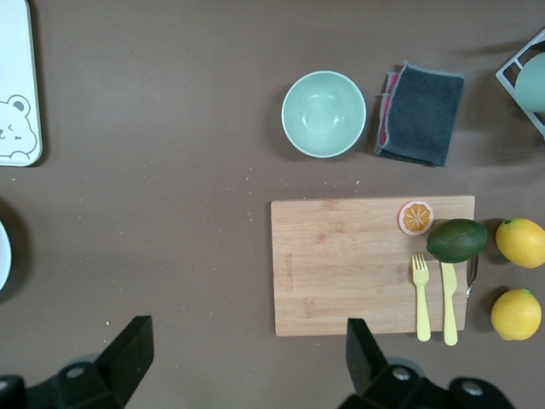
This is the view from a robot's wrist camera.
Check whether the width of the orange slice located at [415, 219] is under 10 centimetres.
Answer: Yes.
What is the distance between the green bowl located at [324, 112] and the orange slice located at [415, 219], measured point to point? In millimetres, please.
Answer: 222 millimetres.
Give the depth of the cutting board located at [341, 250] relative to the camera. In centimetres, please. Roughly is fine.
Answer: 54 centimetres.
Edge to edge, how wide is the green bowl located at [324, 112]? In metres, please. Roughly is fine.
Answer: 0.12 metres.
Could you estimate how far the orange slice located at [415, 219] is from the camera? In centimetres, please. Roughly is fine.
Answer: 53 centimetres.
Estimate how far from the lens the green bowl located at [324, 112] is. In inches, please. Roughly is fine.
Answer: 20 inches.
